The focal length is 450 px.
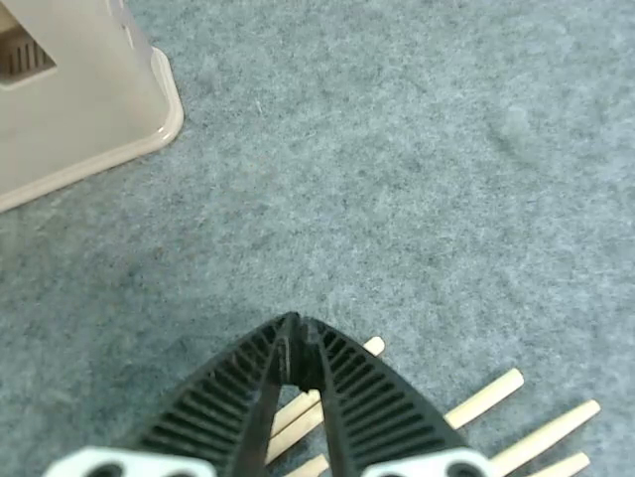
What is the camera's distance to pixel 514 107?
19.5 centimetres

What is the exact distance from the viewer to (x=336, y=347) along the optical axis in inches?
4.42

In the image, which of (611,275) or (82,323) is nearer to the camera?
(611,275)

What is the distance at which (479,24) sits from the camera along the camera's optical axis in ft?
0.717

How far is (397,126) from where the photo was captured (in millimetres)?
199

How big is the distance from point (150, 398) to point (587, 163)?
189mm

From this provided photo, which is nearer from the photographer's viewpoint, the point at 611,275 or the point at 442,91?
the point at 611,275

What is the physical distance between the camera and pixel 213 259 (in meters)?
0.182

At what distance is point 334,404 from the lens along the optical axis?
0.091 metres

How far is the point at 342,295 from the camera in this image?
6.66 inches

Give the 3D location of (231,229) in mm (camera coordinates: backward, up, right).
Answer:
(-188, 4, -41)

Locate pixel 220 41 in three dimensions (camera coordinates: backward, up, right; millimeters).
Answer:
(-237, 104, -57)

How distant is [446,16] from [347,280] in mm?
146

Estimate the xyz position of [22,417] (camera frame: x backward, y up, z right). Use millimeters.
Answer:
(-166, -66, -114)

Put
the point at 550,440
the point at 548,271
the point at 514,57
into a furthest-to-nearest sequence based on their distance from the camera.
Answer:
the point at 514,57, the point at 548,271, the point at 550,440

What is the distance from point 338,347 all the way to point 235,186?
0.107 meters

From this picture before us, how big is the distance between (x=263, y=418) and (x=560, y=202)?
5.40 inches

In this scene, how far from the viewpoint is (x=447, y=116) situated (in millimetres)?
198

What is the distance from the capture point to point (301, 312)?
0.168m

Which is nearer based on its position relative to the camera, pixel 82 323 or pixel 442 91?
pixel 82 323

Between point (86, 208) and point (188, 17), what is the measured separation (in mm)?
122

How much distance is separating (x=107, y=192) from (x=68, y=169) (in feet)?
0.067

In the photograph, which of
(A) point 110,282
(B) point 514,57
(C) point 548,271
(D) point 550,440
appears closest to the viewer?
(D) point 550,440
